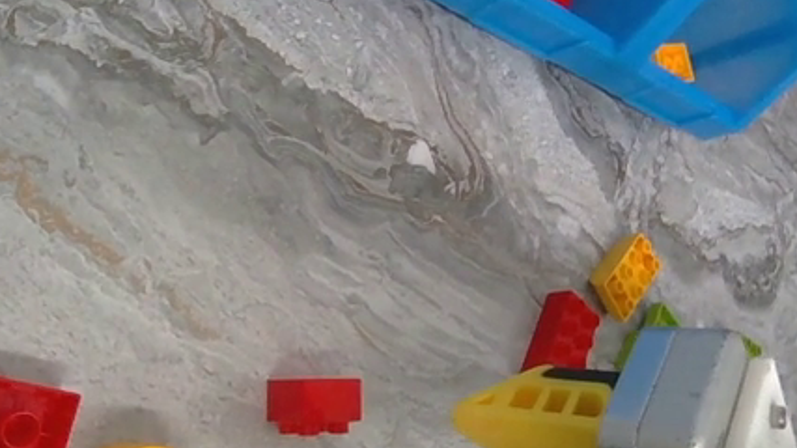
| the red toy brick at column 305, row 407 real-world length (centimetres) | 4.2 |
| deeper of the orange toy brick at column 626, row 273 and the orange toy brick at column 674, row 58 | orange toy brick at column 674, row 58 |
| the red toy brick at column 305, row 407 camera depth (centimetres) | 31.6 |
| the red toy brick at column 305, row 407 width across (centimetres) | 2.5 |
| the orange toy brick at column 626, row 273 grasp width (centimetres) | 3.6 |
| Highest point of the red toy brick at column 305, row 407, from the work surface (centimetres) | 3.1 |
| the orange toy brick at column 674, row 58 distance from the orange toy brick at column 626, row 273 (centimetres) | 19.5 |
